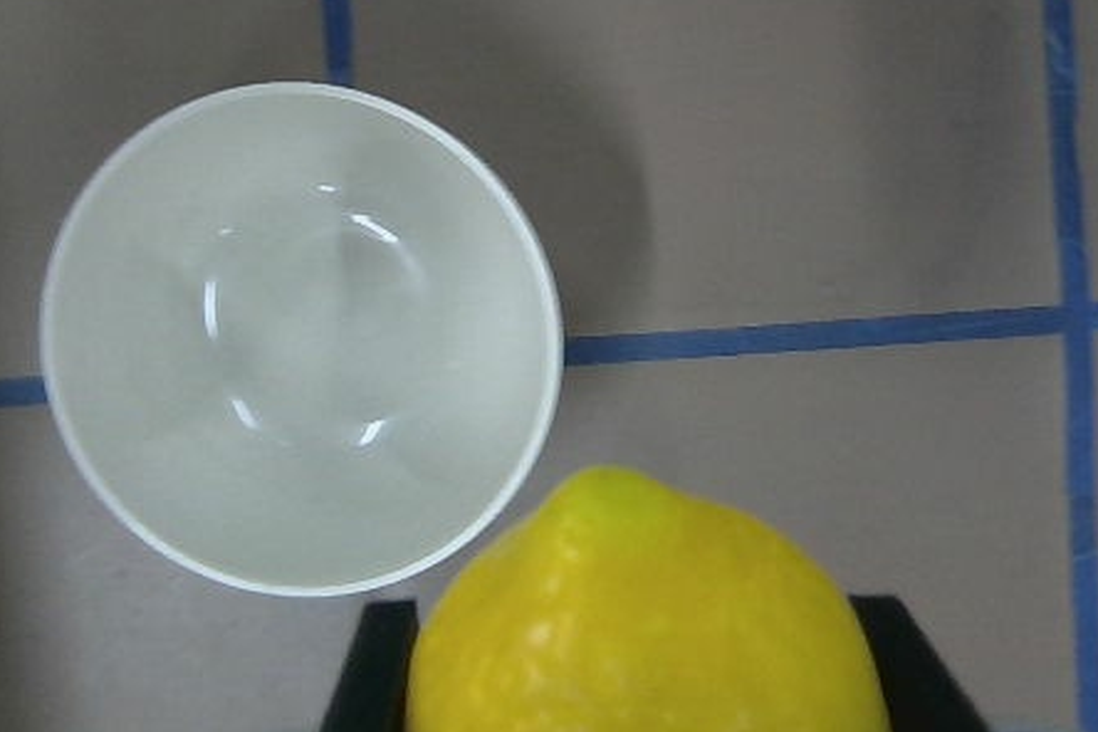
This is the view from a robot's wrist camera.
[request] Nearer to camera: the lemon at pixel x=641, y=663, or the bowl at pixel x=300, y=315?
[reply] Comparing the lemon at pixel x=641, y=663 and the bowl at pixel x=300, y=315, the smaller distance from the camera belongs to the lemon.
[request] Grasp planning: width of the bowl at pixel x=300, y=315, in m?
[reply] The breadth of the bowl at pixel x=300, y=315 is about 0.152 m.
